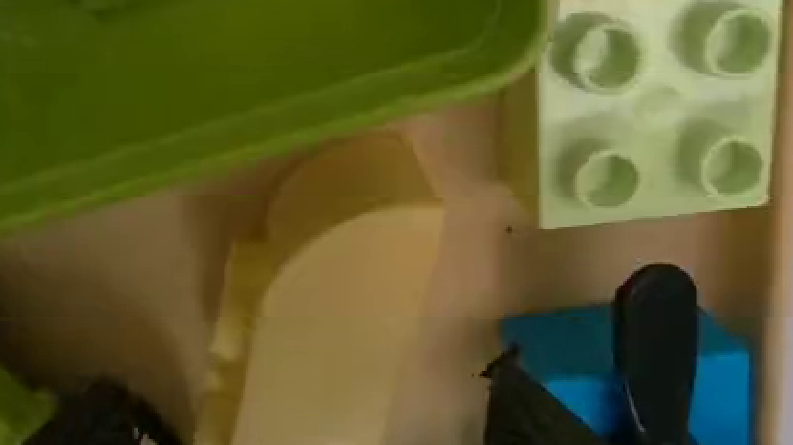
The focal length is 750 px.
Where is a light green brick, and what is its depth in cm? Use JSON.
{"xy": [662, 96], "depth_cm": 9.6}
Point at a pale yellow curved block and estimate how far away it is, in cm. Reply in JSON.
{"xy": [333, 365], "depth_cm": 9.2}
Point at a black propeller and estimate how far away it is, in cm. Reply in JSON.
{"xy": [662, 402], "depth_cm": 10.2}
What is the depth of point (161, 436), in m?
0.128
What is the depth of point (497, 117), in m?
0.116
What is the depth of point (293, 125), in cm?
6.8
